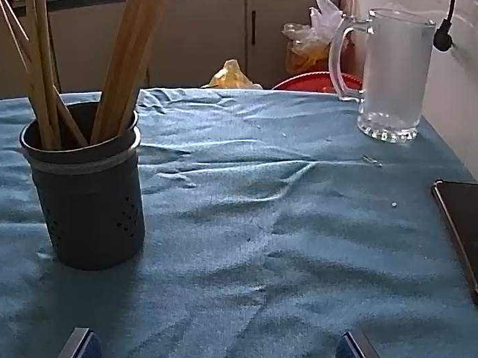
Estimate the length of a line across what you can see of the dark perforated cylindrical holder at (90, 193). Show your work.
Actual size ≈ 7.1 cm
Opposite edges: (38, 197), (140, 190)
Size in the image = √((140 − 38)² + (197 − 190)²) = 102 px
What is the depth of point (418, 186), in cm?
38.5
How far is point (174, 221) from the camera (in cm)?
34.3
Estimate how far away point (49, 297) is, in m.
0.277
